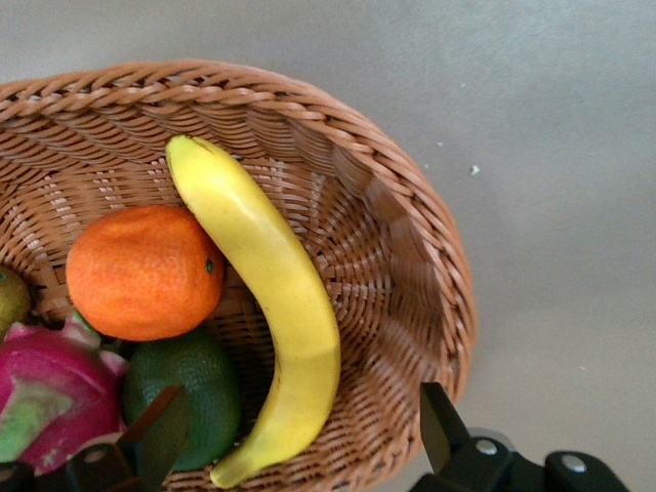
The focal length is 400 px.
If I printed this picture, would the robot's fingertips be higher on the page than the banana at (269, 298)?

no

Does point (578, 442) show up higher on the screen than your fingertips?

no

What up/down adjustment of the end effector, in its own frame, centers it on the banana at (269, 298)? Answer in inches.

1.1 up

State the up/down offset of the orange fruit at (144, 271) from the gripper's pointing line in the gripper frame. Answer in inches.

1.8 up

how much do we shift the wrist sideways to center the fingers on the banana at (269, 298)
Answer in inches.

0.8 left

